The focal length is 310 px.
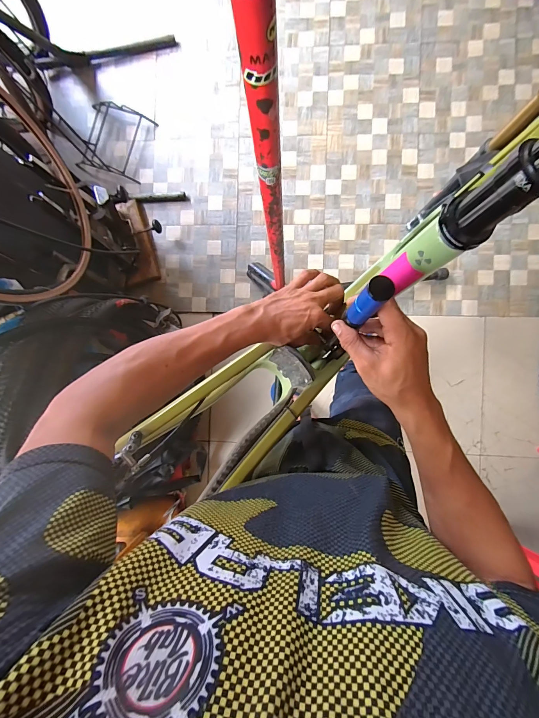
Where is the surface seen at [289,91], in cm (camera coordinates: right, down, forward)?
(9.3, -115.4, 136.4)

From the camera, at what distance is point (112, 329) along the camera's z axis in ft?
3.28

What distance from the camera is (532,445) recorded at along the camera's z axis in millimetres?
1229

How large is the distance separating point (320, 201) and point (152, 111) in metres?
0.85

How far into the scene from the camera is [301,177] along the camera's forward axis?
136.7 cm

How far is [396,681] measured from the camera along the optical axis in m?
0.16

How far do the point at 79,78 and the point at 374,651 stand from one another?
2.12m

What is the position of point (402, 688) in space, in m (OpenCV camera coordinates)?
(0.071, 0.174, 0.156)

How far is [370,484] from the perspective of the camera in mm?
355

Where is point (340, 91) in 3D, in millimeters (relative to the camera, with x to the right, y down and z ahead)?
(312, -1147, 1350)

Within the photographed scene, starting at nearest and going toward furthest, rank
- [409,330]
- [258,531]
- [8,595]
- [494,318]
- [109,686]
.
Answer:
[109,686] → [8,595] → [258,531] → [409,330] → [494,318]

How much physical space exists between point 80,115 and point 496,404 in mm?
2240

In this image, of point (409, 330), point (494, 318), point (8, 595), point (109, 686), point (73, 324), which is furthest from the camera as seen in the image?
point (494, 318)

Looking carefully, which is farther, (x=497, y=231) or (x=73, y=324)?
(x=497, y=231)

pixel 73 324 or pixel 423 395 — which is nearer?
pixel 423 395

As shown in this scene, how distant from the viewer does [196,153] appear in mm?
1403

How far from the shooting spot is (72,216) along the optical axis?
1035mm

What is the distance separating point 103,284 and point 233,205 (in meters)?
0.65

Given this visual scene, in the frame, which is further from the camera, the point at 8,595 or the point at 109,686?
the point at 8,595

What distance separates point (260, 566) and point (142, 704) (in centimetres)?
9.9

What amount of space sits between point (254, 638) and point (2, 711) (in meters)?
0.12

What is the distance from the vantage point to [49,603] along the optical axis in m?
0.19

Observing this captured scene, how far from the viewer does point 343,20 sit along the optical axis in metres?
1.35
